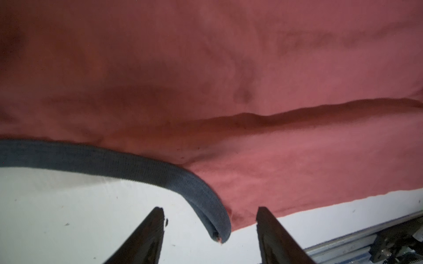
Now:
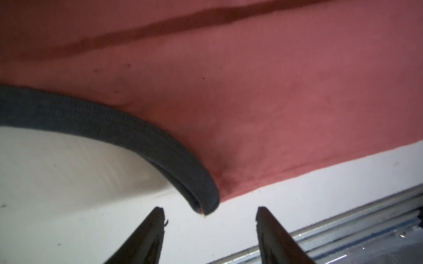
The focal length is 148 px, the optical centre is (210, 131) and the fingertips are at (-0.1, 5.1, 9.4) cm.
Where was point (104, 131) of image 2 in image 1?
[169, 181]
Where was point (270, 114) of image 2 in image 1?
[272, 173]
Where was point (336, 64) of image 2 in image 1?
[317, 146]
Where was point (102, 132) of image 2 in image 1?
[167, 182]
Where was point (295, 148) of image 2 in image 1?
[285, 196]
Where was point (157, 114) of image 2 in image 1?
[199, 170]
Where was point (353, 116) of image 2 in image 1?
[326, 178]
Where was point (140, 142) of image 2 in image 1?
[187, 189]
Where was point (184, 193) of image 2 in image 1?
[206, 224]
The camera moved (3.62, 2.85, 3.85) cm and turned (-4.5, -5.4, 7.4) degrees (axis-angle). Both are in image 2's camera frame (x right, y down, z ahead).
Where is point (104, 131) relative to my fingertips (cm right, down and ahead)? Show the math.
Same point in image 1: (169, 181)
Lens distortion: small
Corrected for the turn = (169, 181) rotated by (4.5, 5.4, -7.4) degrees = (190, 171)
Disparity in x = 190 - 104 = 86 px
Pixels from centre = 190 - 210 = -20 px
Depth = (focal length * move right - pixels from centre * move ahead) / disparity = (148 * 3.62 - (-20) * 3.85) / 86 = (535.76 - (-77)) / 86 = 612.76 / 86 = 7.1 cm
Right of the camera = (x - centre x) * depth / focal length = (104 - 210) * 7.1 / 148 = -5.1 cm
Down from the camera = (y - centre y) * depth / focal length = (131 - 131) * 7.1 / 148 = 0.0 cm
From the fingertips = (right, down, depth) - fingertips = (-5.1, 0.0, 7.1) - (-0.1, 5.1, 9.4) = (-5.0, -5.1, -2.3) cm
Would closing now pinch that exact spot? no
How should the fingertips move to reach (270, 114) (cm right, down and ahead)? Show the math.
Same point in image 1: (272, 173)
Lens distortion: small, but non-square pixels can throw off triangulation
Estimated depth ~ 9.8 cm
Right of the camera = (x - centre x) * depth / focal length = (270 - 210) * 9.8 / 148 = 4.0 cm
Down from the camera = (y - centre y) * depth / focal length = (114 - 131) * 9.8 / 148 = -1.1 cm
From the fingertips = (right, down, depth) - fingertips = (4.0, -1.1, 9.8) - (-0.1, 5.1, 9.4) = (4.1, -6.2, 0.4) cm
Would closing now pinch that exact spot? no
